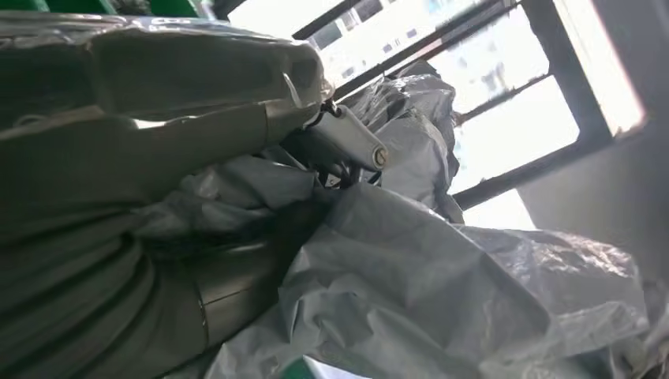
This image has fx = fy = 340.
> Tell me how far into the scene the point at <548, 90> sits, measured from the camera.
About 1.59 m.
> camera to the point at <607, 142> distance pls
Looks like 1.55 m.
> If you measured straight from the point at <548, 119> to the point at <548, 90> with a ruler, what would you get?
0.14 m or so.
